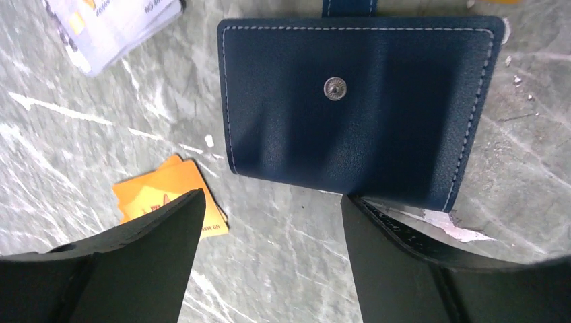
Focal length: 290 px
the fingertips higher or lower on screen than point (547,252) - Higher.
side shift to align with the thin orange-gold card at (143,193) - 9.5 centimetres to the left.
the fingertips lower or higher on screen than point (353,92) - Lower.
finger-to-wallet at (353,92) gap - 6.7 centimetres.
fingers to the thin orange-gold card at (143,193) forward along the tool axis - 3.2 centimetres.
